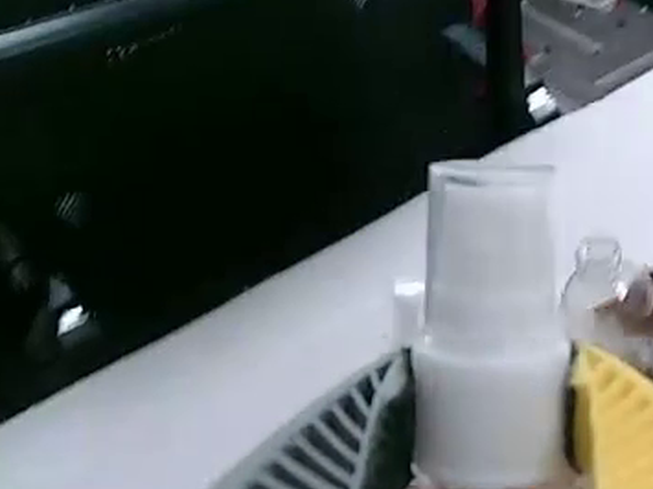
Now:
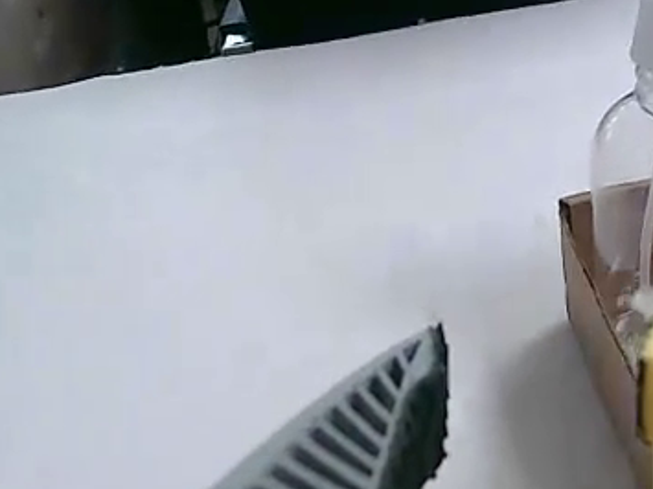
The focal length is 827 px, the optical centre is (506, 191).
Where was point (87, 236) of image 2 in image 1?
out of view
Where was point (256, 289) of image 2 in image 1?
out of view
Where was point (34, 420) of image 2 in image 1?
out of view
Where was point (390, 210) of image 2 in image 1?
hidden
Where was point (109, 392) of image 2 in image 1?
out of view
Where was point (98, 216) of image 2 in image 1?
out of view
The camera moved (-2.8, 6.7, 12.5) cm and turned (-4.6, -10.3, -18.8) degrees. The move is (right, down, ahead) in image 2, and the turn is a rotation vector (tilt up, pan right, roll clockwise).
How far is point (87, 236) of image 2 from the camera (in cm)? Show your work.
In image 1: out of view, so can't triangulate
Estimated depth ≈ 34.1 cm
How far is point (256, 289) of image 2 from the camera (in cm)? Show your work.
In image 1: out of view, so can't triangulate
Estimated depth ≈ 30.8 cm
